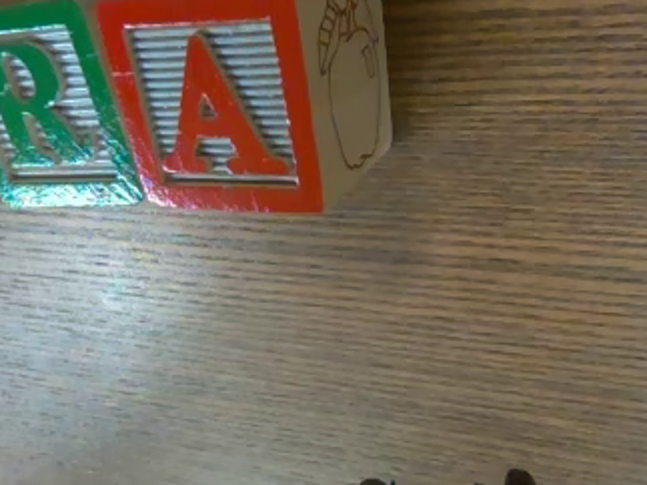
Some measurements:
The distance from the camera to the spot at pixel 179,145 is 9.8 cm.
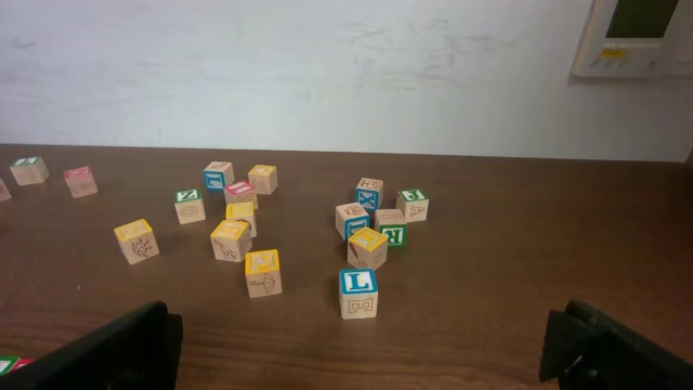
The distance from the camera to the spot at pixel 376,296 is 30.2 cm.
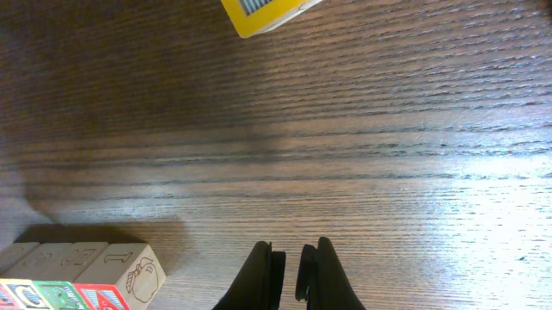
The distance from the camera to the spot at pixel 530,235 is 11.4 cm.
